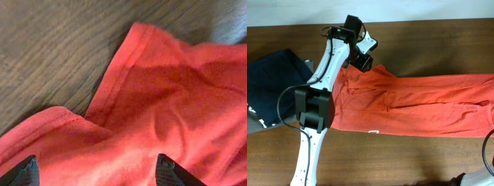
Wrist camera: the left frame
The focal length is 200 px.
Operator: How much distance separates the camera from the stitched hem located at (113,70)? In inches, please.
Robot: Roughly 5.4 inches.
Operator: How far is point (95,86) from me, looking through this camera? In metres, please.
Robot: Roughly 0.137 metres.
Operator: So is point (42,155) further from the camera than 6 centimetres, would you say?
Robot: Yep.
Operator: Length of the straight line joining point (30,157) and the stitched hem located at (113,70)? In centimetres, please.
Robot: Roughly 7.7 centimetres.
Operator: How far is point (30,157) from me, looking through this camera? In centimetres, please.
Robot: Roughly 8.3 centimetres.
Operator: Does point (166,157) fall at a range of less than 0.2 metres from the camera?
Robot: Yep.
